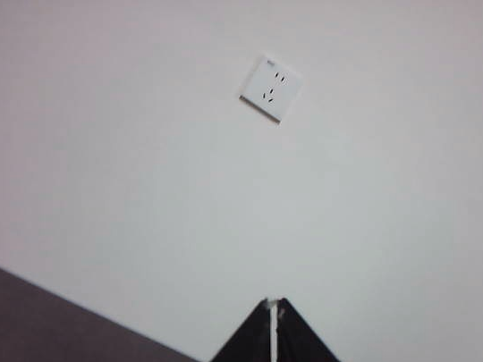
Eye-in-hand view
width across the socket at x=272, y=87: 90 mm
